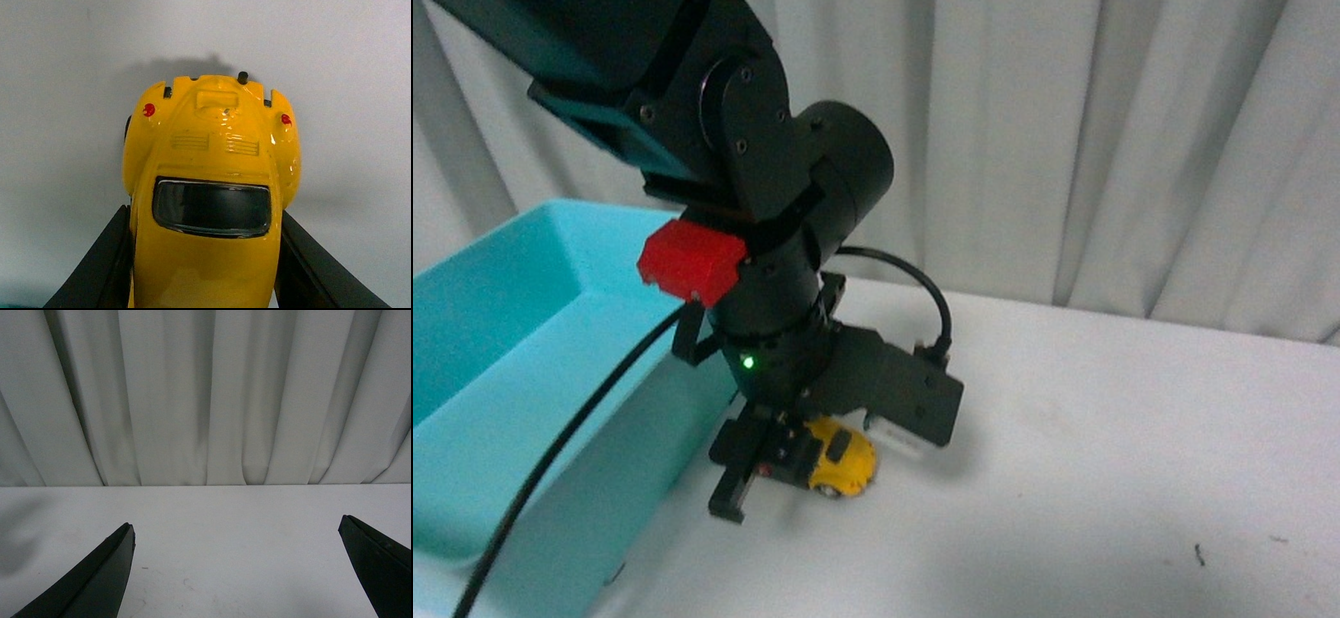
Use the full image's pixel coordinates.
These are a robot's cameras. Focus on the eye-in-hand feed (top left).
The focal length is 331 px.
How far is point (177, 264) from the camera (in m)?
0.075
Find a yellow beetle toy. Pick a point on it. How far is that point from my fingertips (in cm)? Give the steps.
Where the fingertips would meet: at (192, 207), depth: about 10.2 cm
Yellow beetle toy: at (211, 208), depth: about 7.4 cm
Forward = object depth - fingertip depth = 7.4 - 10.2 = -2.8 cm
Right of the fingertips: about 0.2 cm
Down from the fingertips: about -0.6 cm
Total distance = sqrt(forward^2 + right^2 + down^2) = sqrt((-2.8)^2 + 0.2^2 + (-0.6)^2) = 2.9 cm
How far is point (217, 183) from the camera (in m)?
0.074
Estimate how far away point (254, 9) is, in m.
0.092
